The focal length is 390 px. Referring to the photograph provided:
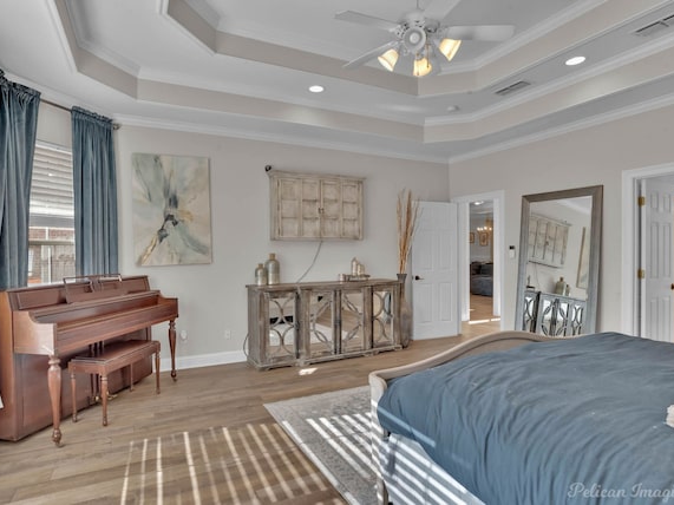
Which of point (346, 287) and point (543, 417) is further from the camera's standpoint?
point (346, 287)

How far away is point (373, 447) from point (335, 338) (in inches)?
101

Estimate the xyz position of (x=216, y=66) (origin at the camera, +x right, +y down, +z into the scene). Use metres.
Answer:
(-1.08, -1.66, 3.43)

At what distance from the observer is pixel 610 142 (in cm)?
408

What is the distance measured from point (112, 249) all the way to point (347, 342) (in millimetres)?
2699

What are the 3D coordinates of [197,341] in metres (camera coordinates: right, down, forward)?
(-1.53, 0.98, 4.21)

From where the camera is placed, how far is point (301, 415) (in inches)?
117

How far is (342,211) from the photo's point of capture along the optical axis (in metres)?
5.00

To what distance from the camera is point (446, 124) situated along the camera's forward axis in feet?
16.1

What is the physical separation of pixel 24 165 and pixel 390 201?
4.05m

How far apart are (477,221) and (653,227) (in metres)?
8.88

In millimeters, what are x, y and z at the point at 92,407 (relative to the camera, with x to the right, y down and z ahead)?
(-2012, 1277, 3117)

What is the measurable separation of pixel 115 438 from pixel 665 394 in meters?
3.04

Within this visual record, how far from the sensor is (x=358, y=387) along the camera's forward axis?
3619 mm

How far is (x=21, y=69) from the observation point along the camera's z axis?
2.85 m

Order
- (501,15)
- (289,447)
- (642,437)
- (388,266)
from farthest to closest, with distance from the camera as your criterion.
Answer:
(388,266) → (501,15) → (289,447) → (642,437)

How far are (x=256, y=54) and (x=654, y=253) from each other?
4300mm

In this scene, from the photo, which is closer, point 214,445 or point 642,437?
point 642,437

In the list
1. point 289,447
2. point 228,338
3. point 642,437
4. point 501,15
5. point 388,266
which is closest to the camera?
point 642,437

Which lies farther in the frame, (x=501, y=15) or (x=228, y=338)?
(x=228, y=338)

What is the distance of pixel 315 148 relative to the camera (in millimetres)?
4891

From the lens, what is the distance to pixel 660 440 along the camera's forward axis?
1.15 metres

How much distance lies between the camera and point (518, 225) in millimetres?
4959
